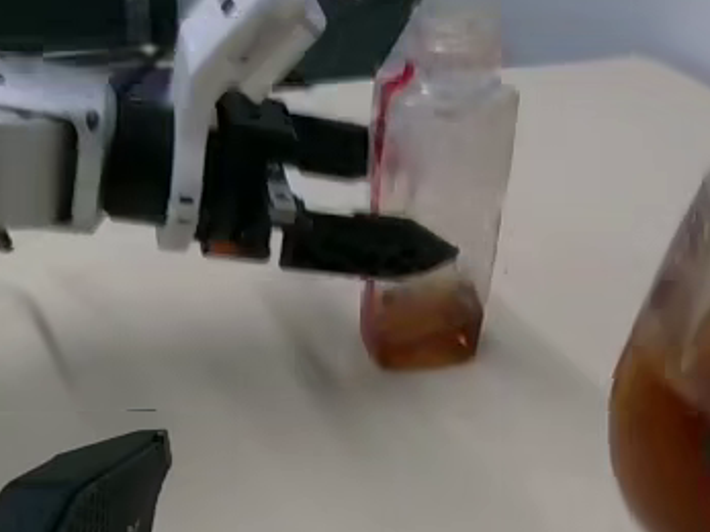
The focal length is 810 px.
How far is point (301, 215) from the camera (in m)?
0.325
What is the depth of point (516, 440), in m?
0.354
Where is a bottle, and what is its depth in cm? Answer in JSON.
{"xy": [445, 107], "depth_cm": 30.6}
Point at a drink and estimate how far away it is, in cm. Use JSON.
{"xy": [418, 326], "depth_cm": 37.6}
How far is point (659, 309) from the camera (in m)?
0.173
